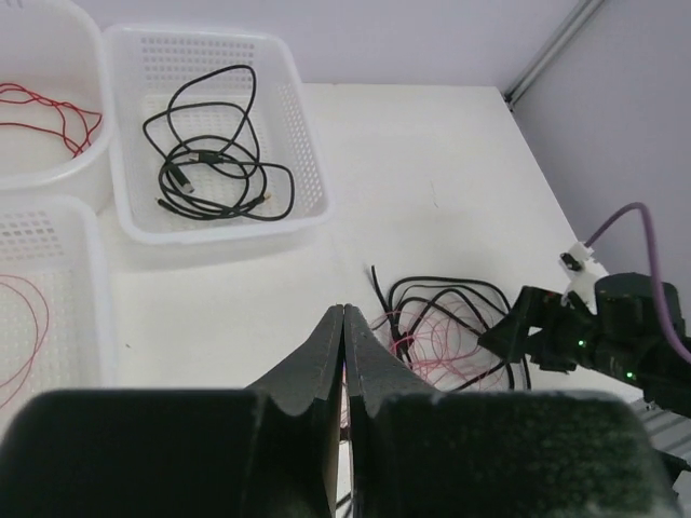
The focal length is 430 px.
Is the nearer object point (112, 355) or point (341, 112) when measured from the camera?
point (112, 355)

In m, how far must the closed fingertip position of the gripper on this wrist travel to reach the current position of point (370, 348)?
0.048

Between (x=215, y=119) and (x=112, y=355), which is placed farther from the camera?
(x=215, y=119)

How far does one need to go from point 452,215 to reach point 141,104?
0.539 m

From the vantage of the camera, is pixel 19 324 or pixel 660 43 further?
pixel 660 43

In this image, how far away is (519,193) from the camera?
833 millimetres

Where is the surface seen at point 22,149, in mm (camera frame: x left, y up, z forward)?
(443, 158, 569)

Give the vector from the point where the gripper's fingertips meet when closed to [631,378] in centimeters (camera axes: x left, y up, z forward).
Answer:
(-28.4, -9.5, 26.8)

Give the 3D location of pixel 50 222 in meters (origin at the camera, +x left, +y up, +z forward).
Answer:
(0.334, 0.048, 0.470)

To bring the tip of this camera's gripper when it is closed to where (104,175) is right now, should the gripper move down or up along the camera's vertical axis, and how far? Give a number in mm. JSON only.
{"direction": "up", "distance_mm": 124}

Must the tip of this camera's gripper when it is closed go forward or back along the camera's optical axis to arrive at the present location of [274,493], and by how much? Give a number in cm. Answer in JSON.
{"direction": "back", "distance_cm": 11.0}

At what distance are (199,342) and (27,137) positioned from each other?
376 millimetres

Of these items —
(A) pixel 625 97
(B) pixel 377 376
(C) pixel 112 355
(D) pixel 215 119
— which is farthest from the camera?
(A) pixel 625 97

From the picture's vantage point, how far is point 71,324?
50.2cm

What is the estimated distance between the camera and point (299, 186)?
62.9cm

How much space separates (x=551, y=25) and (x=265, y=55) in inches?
22.66

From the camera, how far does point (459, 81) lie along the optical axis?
0.907 metres

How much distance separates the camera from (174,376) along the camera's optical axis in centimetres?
51.4

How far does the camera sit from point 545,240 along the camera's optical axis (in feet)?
2.631

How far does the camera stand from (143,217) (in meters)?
0.541

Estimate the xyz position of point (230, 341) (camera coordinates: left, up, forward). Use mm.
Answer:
(153, -99, 551)

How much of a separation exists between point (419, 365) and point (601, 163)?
570 millimetres

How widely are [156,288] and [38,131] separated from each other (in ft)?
0.943

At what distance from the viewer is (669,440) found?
0.699 m

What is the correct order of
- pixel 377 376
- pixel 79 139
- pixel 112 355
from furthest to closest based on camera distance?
pixel 79 139 > pixel 112 355 > pixel 377 376

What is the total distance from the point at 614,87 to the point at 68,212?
35.94 inches

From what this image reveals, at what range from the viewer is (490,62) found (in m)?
0.878
